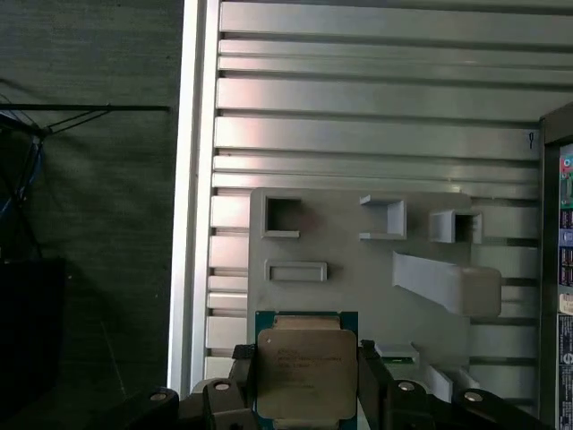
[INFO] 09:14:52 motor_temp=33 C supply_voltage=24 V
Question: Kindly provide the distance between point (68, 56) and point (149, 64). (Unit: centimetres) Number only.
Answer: 29.6

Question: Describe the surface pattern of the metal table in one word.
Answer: Grooved

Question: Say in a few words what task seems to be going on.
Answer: Handling a computer processor

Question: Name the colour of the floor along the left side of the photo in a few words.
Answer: Dark greenish grey

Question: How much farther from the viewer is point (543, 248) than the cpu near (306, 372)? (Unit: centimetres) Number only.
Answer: 18.7

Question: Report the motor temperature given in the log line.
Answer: The motor temperature is 33 C.

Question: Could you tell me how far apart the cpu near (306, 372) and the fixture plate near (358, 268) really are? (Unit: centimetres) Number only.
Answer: 20.7

